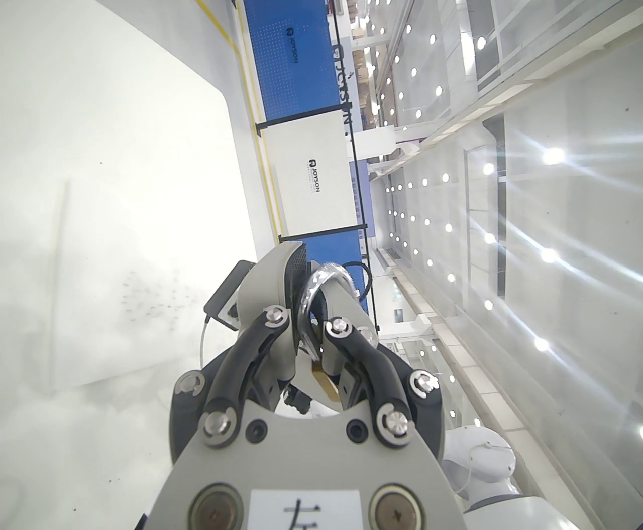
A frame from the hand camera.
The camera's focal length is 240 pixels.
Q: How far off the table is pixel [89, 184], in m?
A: Its height is 0.000 m.
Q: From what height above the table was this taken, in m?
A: It's 0.260 m up.
